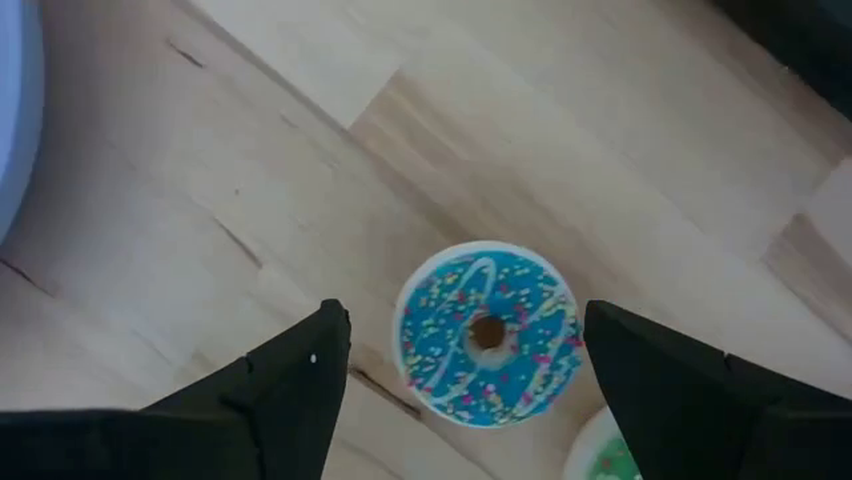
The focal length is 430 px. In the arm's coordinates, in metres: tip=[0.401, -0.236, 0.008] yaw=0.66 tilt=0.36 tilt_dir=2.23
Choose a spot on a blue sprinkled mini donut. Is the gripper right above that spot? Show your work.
Blue sprinkled mini donut: pixel (487, 334)
Spot straight below the gripper: (464, 318)
Error right in the image ≈ 0.005 m
Error up in the image ≈ -0.002 m
Image right, in the arm's axes = (cos(yaw), sin(yaw)) = (cos(0.66), sin(0.66)) = (0.790, 0.613)
Image up, in the arm's axes = (-sin(yaw), cos(yaw)) = (-0.613, 0.790)
Move = error right × image right + error up × image up = 0.005 × (0.790, 0.613) + (-0.002) × (-0.613, 0.790) = (0.005, 0.001) m
Target = tip + move = (0.401, -0.236) + (0.005, 0.001) = (0.406, -0.235) m
Length of the move = √(0.005² + 0.001²) = 0.005 m
Lined up (within 0.02 m)? 0.005 < 0.02, so yes
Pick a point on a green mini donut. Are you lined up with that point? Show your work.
Green mini donut: pixel (607, 462)
Spot straight below the gripper: (464, 318)
Error right in the image ≈ 0.039 m
Error up in the image ≈ -0.039 m
Image right, in the arm's axes = (cos(yaw), sin(yaw)) = (cos(0.66), sin(0.66)) = (0.790, 0.613)
Image up, in the arm's axes = (-sin(yaw), cos(yaw)) = (-0.613, 0.790)
Move = error right × image right + error up × image up = 0.039 × (0.790, 0.613) + (-0.039) × (-0.613, 0.790) = (0.055, -0.007) m
Target = tip + move = (0.401, -0.236) + (0.055, -0.007) = (0.456, -0.243) m
Length of the move = √(0.055² + (-0.007)²) = 0.055 m
Lined up (within 0.02 m)? 0.055 ≥ 0.02, so no
